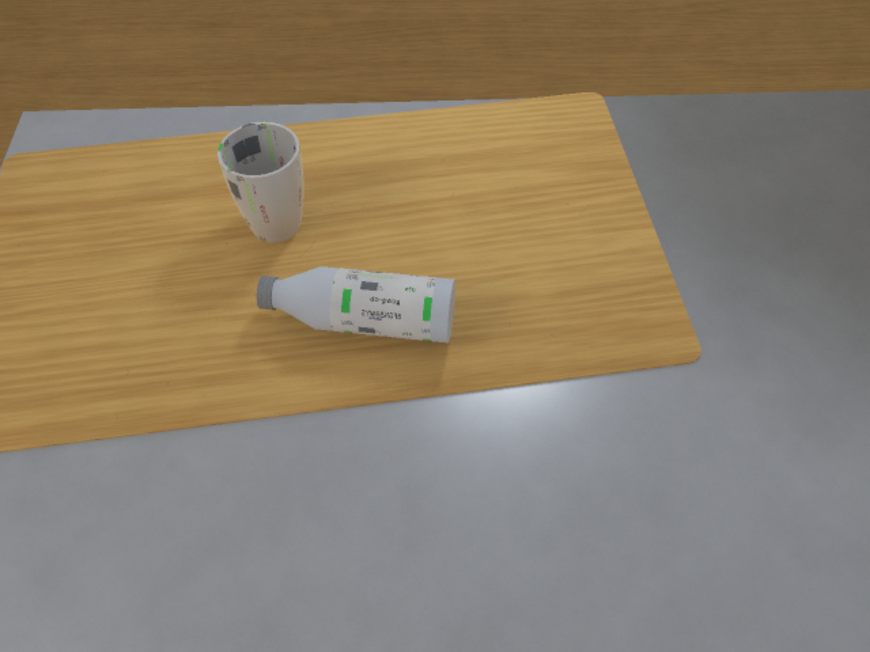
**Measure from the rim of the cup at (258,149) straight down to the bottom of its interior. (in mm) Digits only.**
96

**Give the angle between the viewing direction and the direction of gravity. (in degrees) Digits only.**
37

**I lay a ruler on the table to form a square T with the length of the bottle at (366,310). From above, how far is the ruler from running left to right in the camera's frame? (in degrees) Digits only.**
80

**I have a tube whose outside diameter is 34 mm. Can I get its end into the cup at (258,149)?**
Yes.

